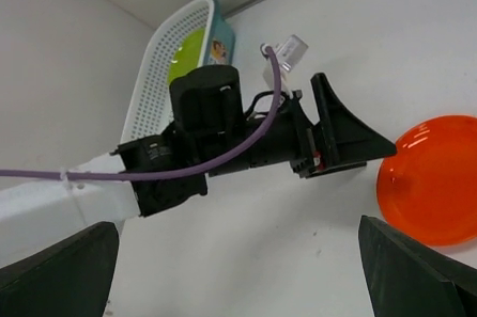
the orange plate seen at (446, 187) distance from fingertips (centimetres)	37.2
